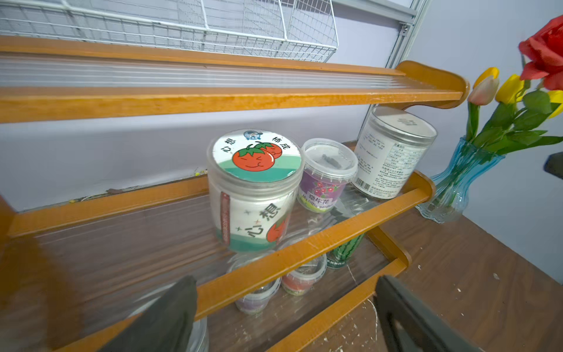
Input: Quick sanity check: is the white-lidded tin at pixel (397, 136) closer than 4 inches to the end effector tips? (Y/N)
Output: N.
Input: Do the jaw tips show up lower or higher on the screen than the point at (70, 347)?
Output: Higher.
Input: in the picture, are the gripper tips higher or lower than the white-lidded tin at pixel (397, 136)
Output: Lower.
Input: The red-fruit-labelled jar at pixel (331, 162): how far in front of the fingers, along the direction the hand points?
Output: 5.7 inches.
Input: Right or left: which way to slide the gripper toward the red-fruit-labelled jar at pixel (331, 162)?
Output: Right.
